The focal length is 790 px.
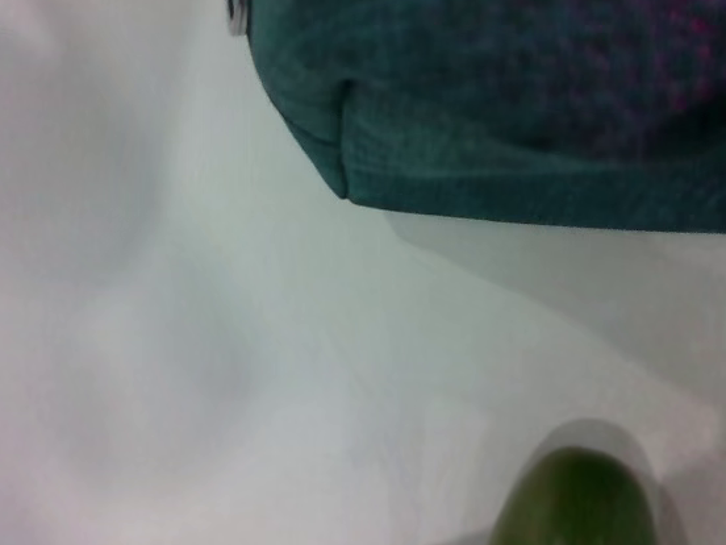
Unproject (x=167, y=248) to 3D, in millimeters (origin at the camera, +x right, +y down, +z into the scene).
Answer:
(-61, -8, 248)

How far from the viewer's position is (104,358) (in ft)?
0.82

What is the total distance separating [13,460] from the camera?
0.831 ft

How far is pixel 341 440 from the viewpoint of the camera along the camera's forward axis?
0.23 m

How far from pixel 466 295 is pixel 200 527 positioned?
0.10m

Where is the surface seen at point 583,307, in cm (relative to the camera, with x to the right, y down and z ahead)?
(6.2, 1.0, 22.4)

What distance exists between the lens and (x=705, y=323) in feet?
0.72

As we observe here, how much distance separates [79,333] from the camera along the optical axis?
0.825 feet

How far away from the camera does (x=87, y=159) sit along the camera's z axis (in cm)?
25.5

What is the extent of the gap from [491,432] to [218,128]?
12.3cm

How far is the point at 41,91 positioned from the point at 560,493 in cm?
20.0

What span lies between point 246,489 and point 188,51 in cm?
13.6

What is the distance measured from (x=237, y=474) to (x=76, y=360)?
63 millimetres

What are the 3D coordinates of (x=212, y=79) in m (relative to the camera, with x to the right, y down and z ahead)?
(-0.047, -0.061, 0.250)

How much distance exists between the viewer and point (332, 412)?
234 mm

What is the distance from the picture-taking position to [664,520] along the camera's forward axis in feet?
0.71

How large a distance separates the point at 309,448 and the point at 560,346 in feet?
0.26

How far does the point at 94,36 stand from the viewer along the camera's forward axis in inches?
10.14
